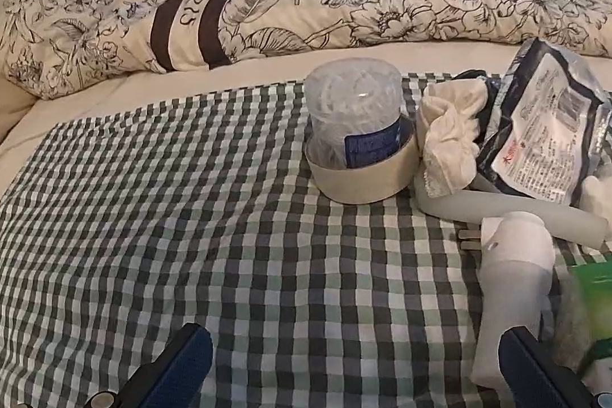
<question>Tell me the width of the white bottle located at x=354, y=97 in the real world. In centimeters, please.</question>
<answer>5.9</answer>
